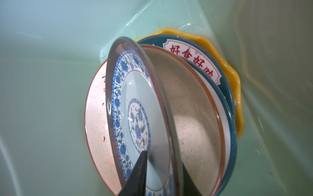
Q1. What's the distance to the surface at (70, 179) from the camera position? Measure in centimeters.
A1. Estimated at 13.6cm.

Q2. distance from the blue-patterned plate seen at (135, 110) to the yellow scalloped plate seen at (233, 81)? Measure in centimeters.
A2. Straight line: 10.6cm.

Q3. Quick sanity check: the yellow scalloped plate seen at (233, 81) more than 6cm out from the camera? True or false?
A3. true

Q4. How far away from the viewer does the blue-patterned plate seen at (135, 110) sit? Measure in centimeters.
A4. 11.9cm or so.

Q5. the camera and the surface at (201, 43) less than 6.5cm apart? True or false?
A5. false

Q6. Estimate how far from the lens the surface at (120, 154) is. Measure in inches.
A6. 5.9in from the camera.

